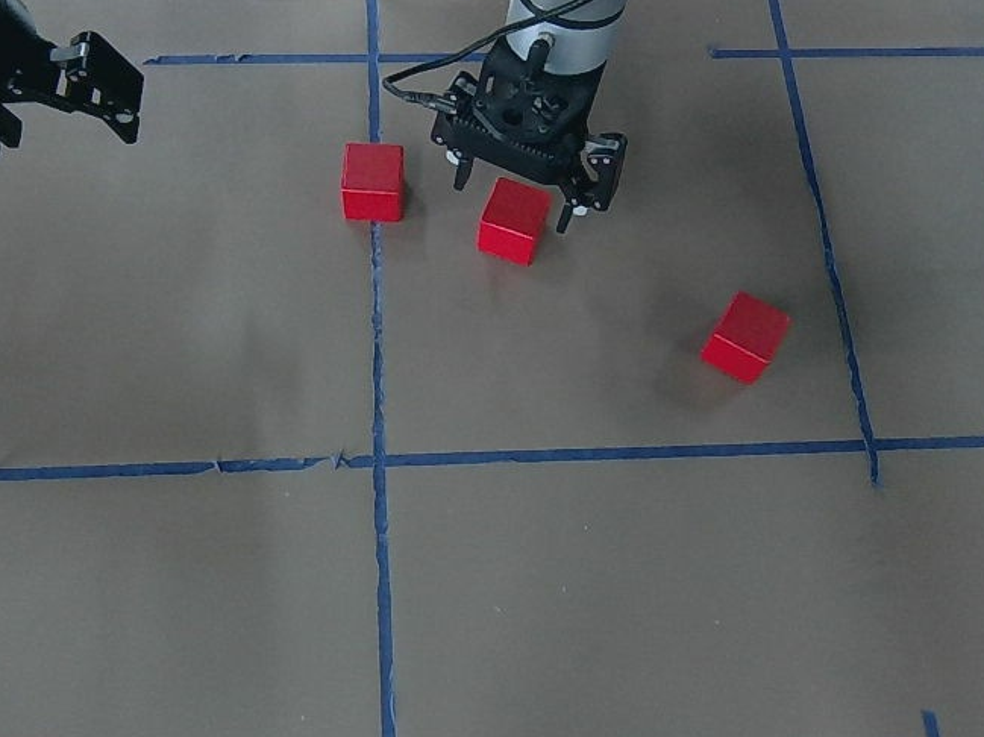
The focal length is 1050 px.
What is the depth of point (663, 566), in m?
0.810
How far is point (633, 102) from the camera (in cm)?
99.0
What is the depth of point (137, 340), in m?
0.871
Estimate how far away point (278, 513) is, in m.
0.814
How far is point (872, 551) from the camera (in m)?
0.821
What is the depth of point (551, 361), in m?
0.877
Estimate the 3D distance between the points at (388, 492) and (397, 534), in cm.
3.5
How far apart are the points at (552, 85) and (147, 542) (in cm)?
45.4
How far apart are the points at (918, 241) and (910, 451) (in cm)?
20.1
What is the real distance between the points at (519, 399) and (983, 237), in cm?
45.4
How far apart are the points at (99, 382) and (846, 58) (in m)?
0.758
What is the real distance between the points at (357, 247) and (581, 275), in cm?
19.8
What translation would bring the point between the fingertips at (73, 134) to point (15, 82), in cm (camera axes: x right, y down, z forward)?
-0.2, -1.4, -9.4
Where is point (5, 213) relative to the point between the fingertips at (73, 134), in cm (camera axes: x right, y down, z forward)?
-11.7, 3.8, 16.0
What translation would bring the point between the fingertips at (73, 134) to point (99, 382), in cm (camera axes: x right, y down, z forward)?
-1.3, 18.3, 9.5
